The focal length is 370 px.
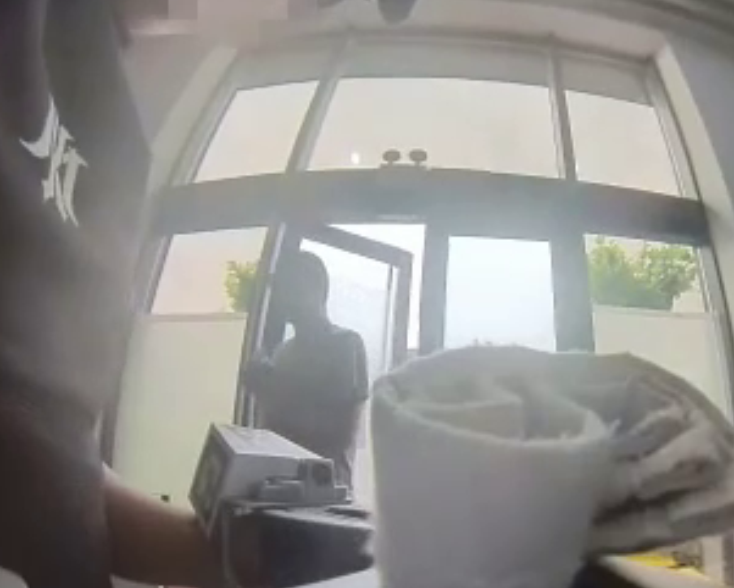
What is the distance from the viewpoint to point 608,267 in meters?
1.836

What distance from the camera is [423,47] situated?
292.0 cm

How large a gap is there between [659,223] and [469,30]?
2.325m

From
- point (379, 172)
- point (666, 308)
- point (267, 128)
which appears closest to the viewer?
point (666, 308)

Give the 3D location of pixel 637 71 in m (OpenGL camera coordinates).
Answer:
(2.136, 2.130, -2.506)

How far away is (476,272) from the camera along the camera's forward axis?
6.451ft

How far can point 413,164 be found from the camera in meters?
2.245

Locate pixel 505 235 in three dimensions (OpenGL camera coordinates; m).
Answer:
(0.757, 0.352, -1.998)

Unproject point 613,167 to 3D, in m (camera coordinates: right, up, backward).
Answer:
(1.554, 0.940, -2.083)

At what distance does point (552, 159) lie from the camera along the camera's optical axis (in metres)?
2.164

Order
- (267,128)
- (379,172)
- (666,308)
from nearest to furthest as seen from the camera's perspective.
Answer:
(666,308) < (379,172) < (267,128)

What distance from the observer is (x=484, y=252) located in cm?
201.1

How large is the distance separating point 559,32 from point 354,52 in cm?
171.7

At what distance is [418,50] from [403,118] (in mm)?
878

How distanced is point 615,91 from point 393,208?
2128mm

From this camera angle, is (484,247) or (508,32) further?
(508,32)

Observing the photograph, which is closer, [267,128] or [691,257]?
[691,257]

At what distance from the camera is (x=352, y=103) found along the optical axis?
2.738 meters

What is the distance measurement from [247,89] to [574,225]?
110.23 inches

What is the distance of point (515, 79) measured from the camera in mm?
2575

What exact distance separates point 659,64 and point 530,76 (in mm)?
1248

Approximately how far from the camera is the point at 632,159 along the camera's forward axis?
208.6 centimetres
